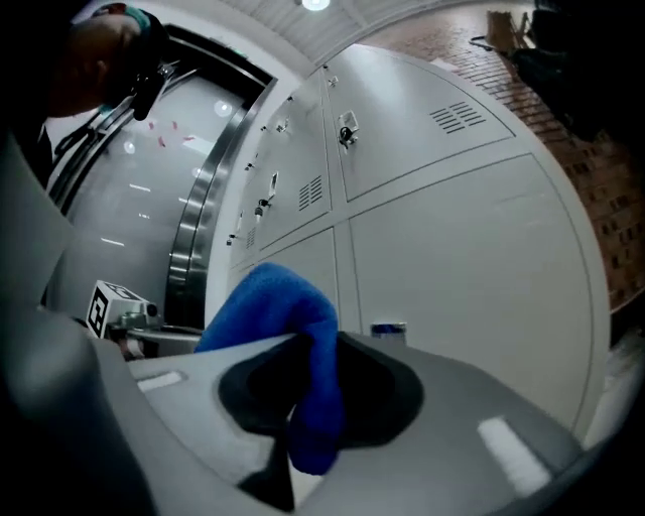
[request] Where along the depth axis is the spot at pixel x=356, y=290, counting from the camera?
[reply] 0.193m
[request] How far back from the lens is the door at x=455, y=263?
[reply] 0.123m
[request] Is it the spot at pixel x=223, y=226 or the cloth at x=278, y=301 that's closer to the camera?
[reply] the cloth at x=278, y=301
